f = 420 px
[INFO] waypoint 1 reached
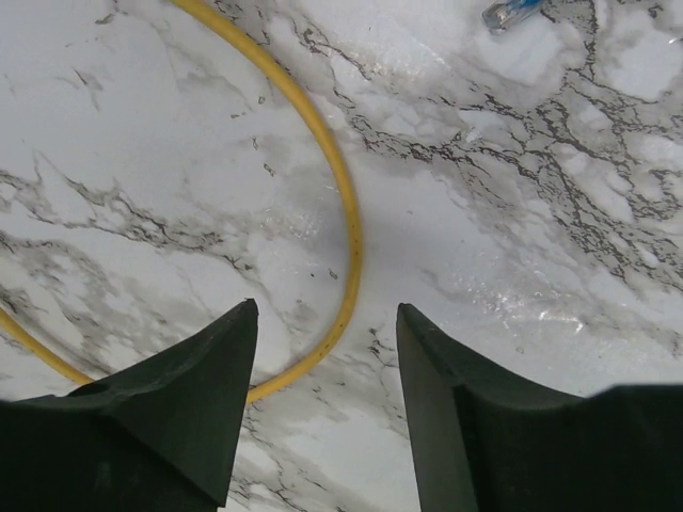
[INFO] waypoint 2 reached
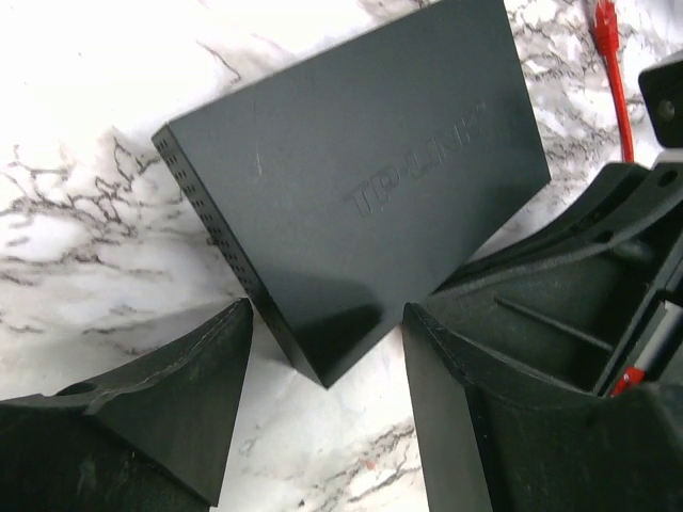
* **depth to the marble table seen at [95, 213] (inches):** 4.9
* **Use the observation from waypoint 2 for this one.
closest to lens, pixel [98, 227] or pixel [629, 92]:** pixel [98, 227]
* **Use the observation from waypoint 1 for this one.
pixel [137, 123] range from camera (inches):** 7.3
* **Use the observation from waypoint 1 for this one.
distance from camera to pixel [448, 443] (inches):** 3.0
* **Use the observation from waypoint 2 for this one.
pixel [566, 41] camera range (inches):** 10.1
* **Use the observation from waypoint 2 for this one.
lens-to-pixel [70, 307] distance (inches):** 4.8
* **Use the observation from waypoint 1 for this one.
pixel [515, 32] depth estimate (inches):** 5.8
